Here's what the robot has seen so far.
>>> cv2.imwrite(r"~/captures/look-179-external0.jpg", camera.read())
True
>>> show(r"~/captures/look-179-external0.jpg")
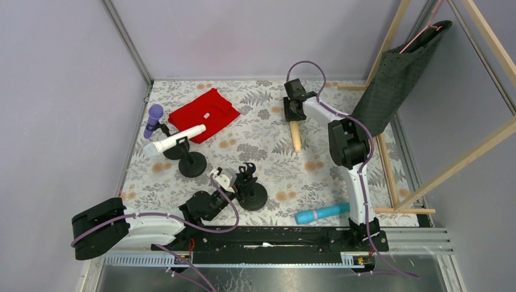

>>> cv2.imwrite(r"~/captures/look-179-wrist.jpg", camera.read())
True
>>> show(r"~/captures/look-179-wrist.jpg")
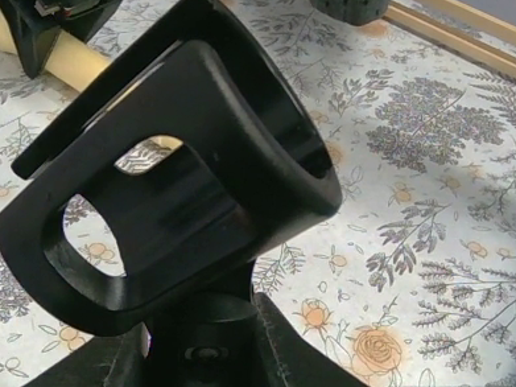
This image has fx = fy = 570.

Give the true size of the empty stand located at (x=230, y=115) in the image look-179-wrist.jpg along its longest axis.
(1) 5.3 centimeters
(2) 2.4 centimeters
(1)

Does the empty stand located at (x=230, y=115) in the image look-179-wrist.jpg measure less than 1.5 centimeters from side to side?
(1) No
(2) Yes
(1)

